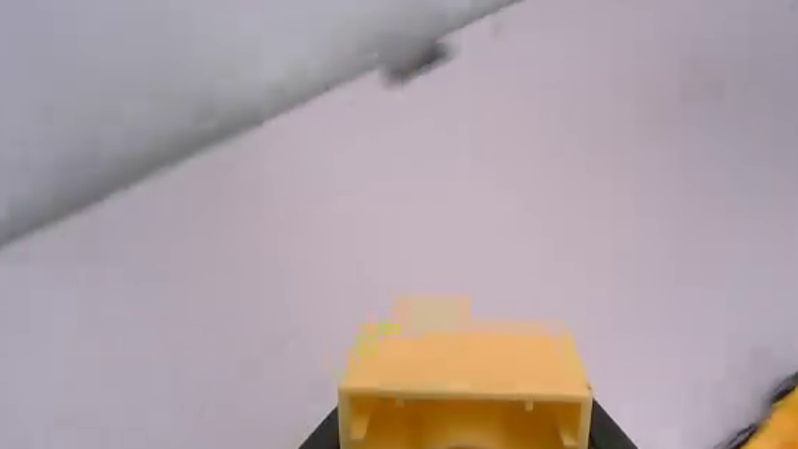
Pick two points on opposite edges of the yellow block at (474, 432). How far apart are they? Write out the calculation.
True size ≈ 3.4 cm
Edges: (338, 432), (590, 432)
Size in the image = 590 - 338 = 252 px
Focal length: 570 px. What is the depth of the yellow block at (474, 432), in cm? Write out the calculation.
Depth = focal length · true size / size in the image = 570 · 3.4 / 252 = 7.7 cm
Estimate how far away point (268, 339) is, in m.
0.344
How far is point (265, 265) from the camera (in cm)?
36.9
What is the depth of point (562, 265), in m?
0.369
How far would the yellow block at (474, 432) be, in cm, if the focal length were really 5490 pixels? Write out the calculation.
Depth = focal length · true size / size in the image = 5490 · 3.4 / 252 = 74.1 cm
